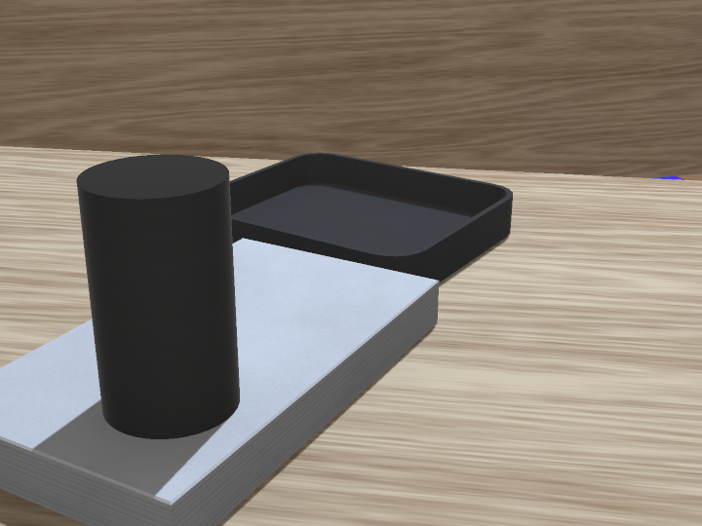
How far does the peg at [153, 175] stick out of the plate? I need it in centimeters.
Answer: 6.0 centimetres
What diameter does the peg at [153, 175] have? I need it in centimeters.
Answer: 3.4 centimetres
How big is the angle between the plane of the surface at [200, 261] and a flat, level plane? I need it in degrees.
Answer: 90 deg
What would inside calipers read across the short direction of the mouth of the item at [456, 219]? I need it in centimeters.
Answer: 9.1 centimetres
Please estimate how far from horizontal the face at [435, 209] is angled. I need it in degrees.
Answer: 2 deg
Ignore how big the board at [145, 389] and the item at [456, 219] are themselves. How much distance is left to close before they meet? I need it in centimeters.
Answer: 0.7 centimetres
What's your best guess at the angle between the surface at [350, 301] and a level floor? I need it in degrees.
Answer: 0 deg
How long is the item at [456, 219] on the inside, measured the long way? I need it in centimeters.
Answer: 10.4 centimetres
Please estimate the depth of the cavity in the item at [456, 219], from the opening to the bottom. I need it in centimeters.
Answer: 1.4 centimetres
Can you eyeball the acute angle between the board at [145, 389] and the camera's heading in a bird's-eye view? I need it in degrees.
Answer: 29 deg
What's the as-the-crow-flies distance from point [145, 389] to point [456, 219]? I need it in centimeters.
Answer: 21.2 centimetres
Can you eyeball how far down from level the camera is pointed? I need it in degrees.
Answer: 22 deg
